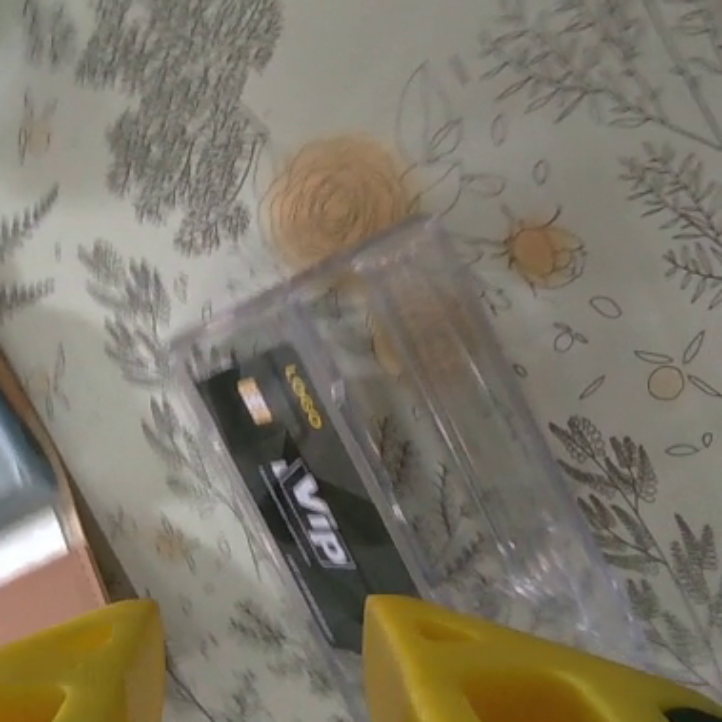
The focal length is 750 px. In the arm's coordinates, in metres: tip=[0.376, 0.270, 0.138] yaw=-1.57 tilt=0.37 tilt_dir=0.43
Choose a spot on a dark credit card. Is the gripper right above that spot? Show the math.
Dark credit card: pixel (328, 530)
Spot straight below the gripper: (315, 463)
Error right in the picture: about 0.003 m
Error up in the picture: about -0.019 m
Picture right, in the arm's axes = (cos(yaw), sin(yaw)) = (cos(-1.57), sin(-1.57)) = (0.001, -1.000)
Picture up, in the arm's axes = (-sin(yaw), cos(yaw)) = (1.000, 0.001)
Move = error right * picture right + error up * picture up = 0.003 * (0.001, -1.000) + (-0.019) * (1.000, 0.001) = (-0.019, -0.003) m
Goal = tip + move = (0.376, 0.270) + (-0.019, -0.003) = (0.357, 0.267) m
Length of the move = sqrt((-0.019)^2 + (-0.003)^2) = 0.019 m
Lined up (within 0.02 m)? 0.019 < 0.02, so yes
